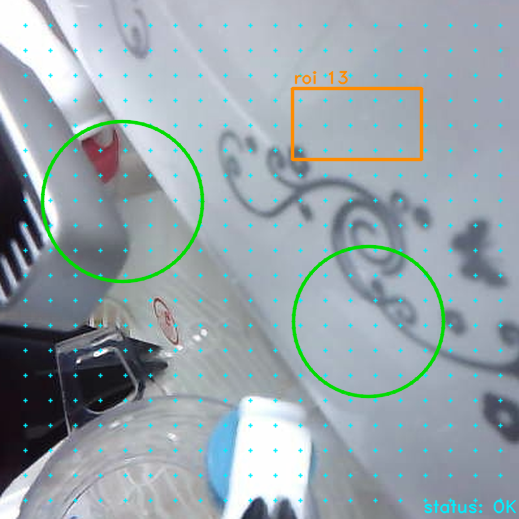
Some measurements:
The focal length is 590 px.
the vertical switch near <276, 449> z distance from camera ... 11.5 cm.
